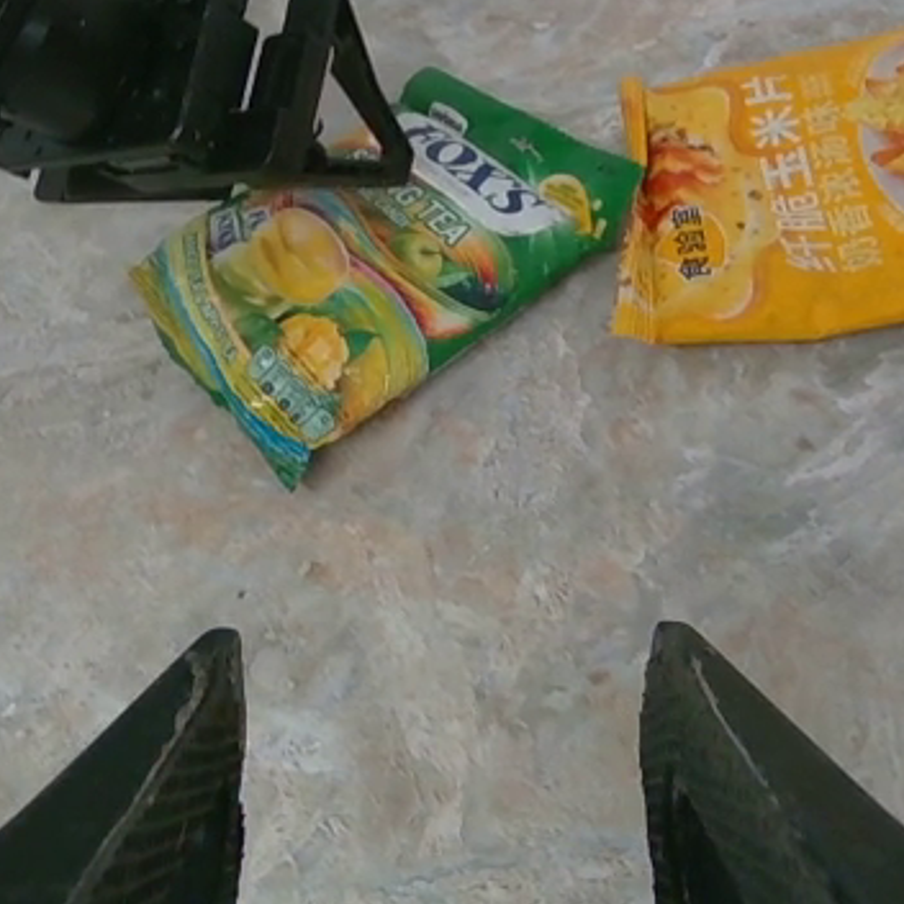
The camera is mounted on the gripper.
would moving the gripper left put more distance between it and the green packet at [309, 301]? (Y/N)
N
In the wrist camera image, does the green packet at [309, 301] need to be moved right or left to be at the yellow-orange corn chip packet at [892, 178]?
Right
moving the gripper 6 in forward: do the fingertips end up past the yellow-orange corn chip packet at [892, 178]? (Y/N)
N
